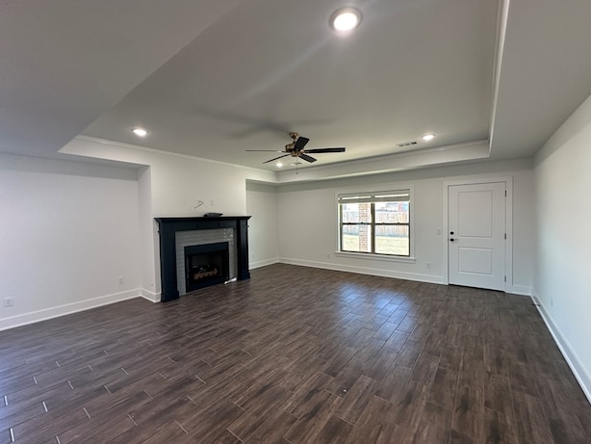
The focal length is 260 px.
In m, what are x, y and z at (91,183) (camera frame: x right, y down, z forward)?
(-3.49, -0.66, 4.45)

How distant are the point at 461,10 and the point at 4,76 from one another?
291 centimetres

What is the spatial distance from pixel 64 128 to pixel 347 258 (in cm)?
578

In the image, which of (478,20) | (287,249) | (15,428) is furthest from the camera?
(287,249)

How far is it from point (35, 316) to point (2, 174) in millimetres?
2092

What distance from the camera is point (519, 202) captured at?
445 centimetres

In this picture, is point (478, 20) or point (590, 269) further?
point (590, 269)

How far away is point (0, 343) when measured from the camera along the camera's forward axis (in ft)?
10.6

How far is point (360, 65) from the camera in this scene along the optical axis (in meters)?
2.08

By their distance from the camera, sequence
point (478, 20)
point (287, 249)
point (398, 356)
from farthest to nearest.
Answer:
point (287, 249) > point (398, 356) > point (478, 20)

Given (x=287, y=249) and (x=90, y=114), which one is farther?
(x=287, y=249)

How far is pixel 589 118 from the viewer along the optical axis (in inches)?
80.6

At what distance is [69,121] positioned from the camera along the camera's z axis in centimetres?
251

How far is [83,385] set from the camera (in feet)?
7.77

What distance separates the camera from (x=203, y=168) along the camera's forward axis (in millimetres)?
5414

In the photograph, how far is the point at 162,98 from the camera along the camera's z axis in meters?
2.63

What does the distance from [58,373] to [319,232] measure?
5626 mm

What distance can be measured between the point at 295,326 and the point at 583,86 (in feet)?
11.9

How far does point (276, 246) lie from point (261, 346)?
5.14 metres

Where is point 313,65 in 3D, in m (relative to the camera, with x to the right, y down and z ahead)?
(0.15, -1.27, 2.07)

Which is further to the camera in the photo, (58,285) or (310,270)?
(310,270)

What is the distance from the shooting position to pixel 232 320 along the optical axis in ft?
12.2

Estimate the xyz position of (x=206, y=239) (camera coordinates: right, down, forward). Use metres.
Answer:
(-1.90, 0.37, 5.51)
